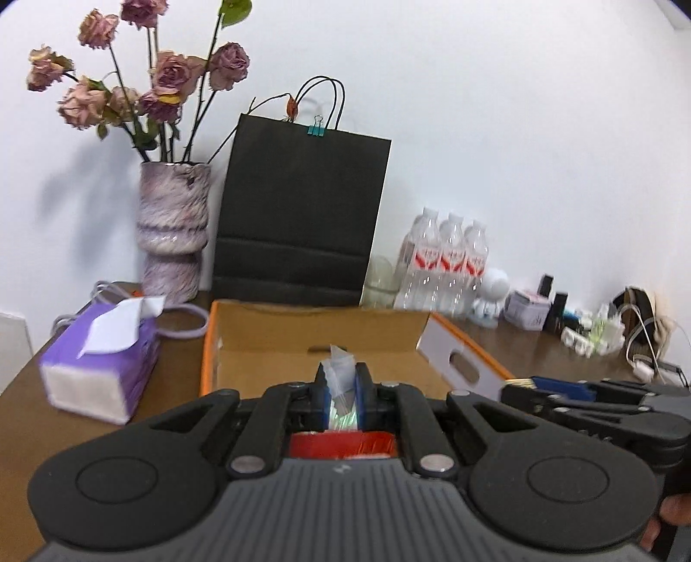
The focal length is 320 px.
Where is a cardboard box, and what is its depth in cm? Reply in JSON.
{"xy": [258, 348], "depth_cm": 42.5}
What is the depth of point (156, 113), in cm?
32.2
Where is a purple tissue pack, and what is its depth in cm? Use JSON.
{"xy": [104, 387], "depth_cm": 22.1}
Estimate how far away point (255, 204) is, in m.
0.471
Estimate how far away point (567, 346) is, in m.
0.646
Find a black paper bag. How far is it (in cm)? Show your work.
Position in the image: (301, 196)
Endpoints: (221, 204), (373, 231)
Size in the image = sqrt((373 - 221)^2 + (231 - 204)^2) = 154 px
Physical size ≈ 24.4 cm
Distance = focal length * physical size / size in the image = 320 * 24.4 / 154 = 50.7 cm
